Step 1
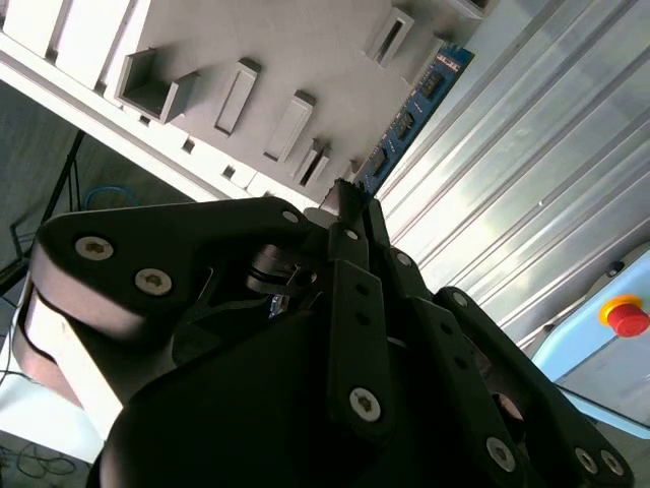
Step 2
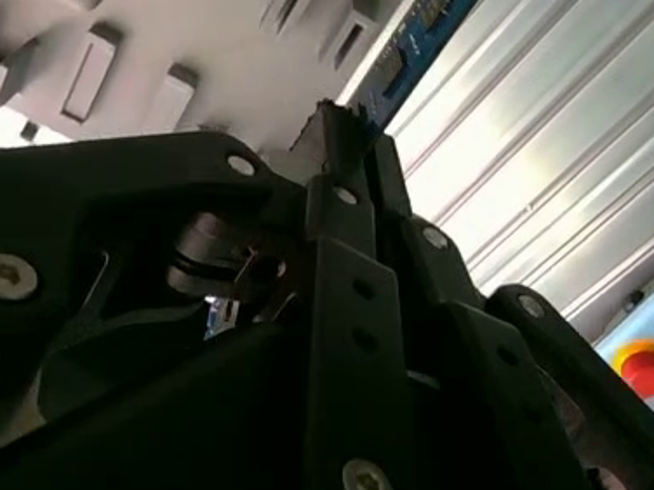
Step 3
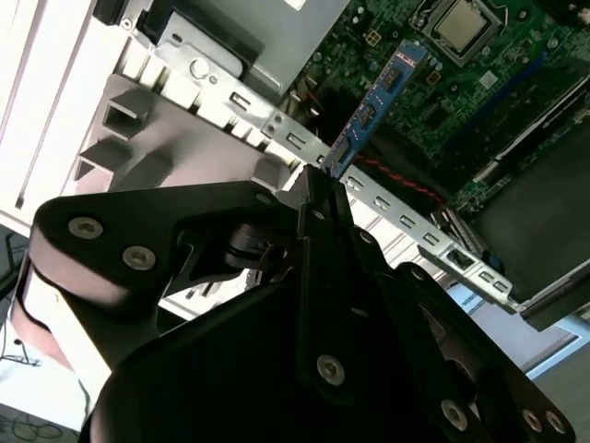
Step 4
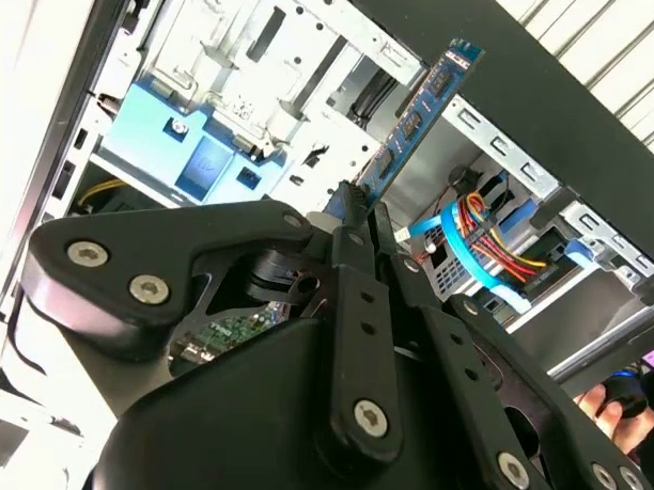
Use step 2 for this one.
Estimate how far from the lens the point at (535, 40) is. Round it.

37 cm

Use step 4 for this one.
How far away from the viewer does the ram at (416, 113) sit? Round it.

15 cm

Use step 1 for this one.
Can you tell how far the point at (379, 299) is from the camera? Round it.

10 cm

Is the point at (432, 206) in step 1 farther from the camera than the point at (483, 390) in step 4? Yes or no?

Yes

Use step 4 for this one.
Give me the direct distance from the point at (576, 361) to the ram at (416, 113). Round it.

25 cm

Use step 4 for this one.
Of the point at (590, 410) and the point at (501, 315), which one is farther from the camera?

The point at (590, 410)

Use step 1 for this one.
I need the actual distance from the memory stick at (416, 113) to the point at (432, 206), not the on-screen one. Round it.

23 cm

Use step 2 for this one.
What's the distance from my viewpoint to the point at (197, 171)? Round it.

11 cm

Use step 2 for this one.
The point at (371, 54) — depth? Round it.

37 cm

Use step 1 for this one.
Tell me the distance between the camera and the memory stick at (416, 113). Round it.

14 cm

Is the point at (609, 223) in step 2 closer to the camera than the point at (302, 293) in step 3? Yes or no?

No

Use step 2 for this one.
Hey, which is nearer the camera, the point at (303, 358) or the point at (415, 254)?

The point at (303, 358)

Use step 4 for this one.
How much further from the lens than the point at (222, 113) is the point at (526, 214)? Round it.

7 cm

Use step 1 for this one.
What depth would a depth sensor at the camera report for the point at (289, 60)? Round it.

30 cm

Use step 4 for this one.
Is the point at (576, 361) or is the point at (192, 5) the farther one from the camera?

The point at (576, 361)

